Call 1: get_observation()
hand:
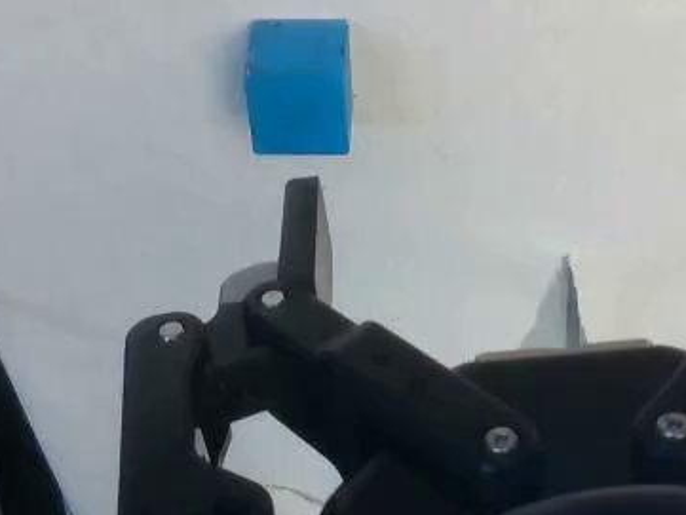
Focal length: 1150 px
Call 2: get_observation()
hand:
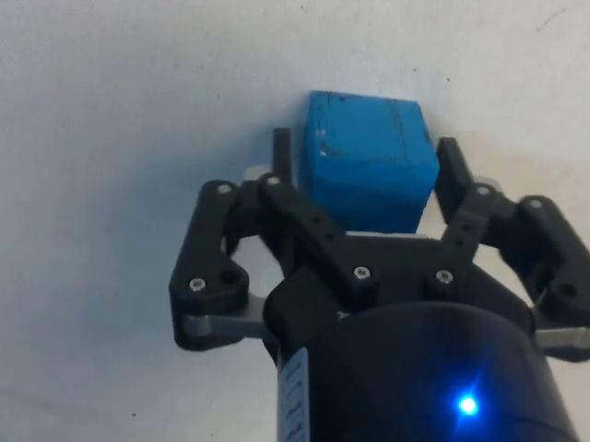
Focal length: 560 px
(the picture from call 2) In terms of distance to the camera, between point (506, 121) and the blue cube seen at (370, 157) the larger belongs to point (506, 121).
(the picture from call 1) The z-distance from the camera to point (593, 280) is 71.1 cm.
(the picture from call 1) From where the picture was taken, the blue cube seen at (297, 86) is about 56.5 cm away.
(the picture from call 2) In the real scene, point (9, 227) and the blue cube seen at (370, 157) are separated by 20.9 cm, point to point.
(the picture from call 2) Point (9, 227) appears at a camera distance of 30.8 cm.
